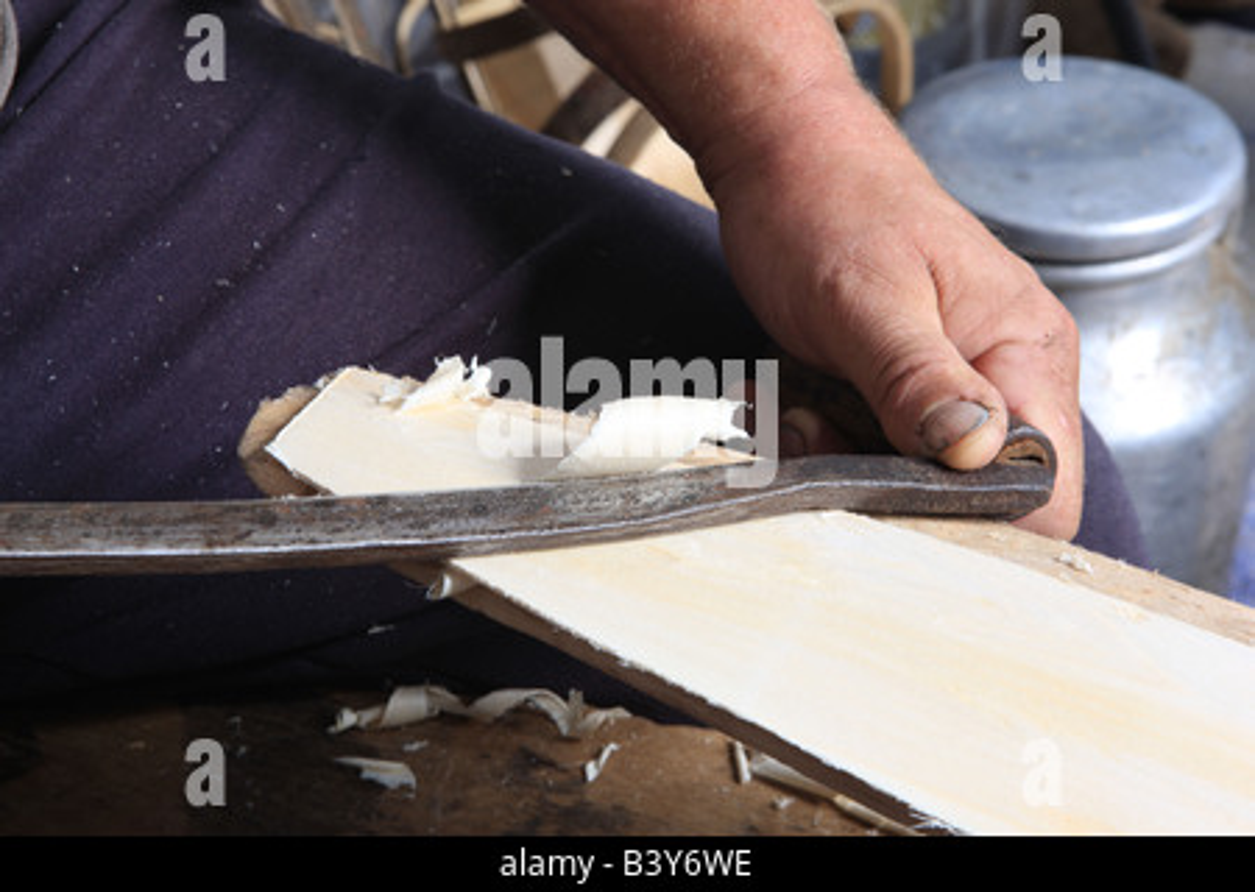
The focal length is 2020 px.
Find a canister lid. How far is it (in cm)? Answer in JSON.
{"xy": [1080, 157], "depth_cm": 122.3}
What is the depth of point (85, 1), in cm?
87.4
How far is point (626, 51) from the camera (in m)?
0.909
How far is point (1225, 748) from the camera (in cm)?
66.8
